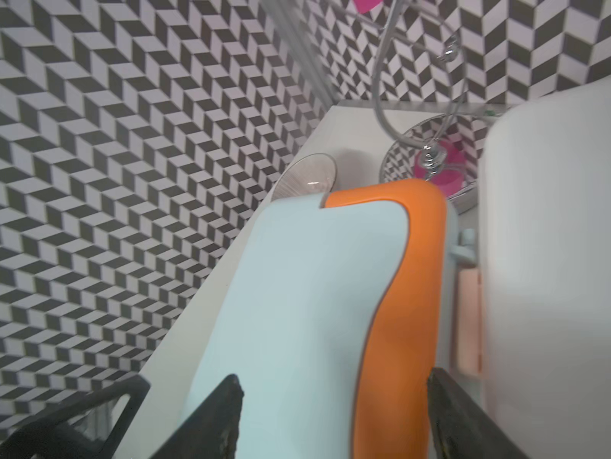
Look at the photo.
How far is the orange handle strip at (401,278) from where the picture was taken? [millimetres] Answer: around 127 mm
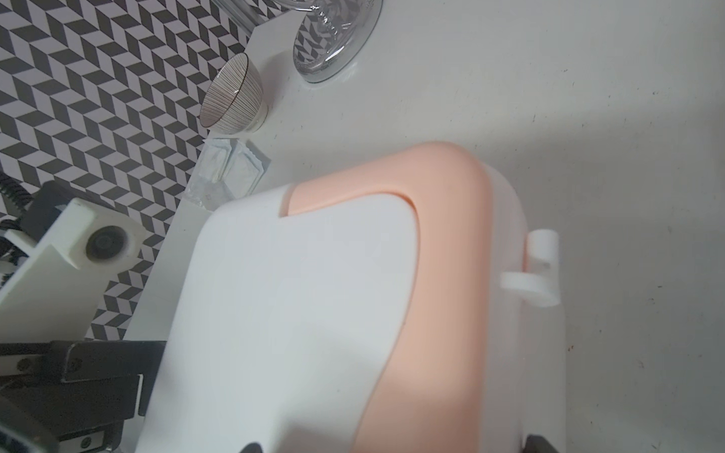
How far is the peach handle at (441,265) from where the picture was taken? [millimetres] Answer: around 89 mm
